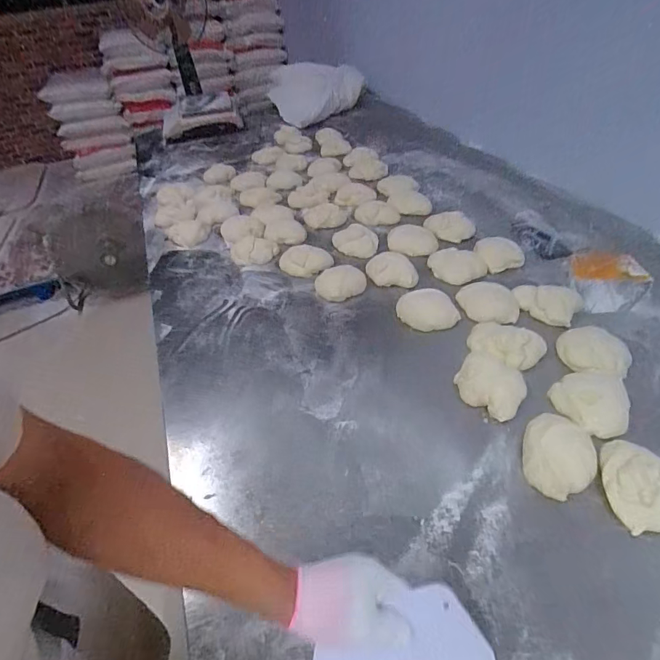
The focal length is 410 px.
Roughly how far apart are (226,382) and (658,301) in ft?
2.952

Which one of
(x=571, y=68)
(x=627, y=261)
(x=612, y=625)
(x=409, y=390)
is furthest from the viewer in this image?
(x=571, y=68)

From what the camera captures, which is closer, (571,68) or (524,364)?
(524,364)

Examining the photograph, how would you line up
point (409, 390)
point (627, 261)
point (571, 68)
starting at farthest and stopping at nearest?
point (571, 68)
point (627, 261)
point (409, 390)

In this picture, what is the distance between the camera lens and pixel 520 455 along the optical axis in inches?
24.28

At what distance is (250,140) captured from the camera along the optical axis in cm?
186.9

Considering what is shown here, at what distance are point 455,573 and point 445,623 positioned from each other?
0.382 feet

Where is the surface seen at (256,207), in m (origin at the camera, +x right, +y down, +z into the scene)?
(-0.234, -0.391, 1.307)

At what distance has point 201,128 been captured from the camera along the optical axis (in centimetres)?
189.8

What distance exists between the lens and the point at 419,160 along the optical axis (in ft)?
4.791

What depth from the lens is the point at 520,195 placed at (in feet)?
4.077

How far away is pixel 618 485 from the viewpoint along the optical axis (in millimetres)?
549

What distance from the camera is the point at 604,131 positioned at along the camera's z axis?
4.601 ft

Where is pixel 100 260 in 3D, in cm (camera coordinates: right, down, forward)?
(-133.9, -40.4, 239.9)

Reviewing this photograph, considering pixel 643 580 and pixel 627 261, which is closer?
pixel 643 580

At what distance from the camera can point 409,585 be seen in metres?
0.418

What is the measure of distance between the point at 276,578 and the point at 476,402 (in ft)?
1.427

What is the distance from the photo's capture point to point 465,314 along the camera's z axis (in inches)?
34.72

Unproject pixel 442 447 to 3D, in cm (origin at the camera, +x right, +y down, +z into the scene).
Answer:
(17.8, 18.5, 64.7)

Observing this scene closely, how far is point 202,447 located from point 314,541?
24.7 centimetres

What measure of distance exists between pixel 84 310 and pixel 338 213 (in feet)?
6.581

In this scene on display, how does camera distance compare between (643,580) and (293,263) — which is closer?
(643,580)

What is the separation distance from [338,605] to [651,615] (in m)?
0.378
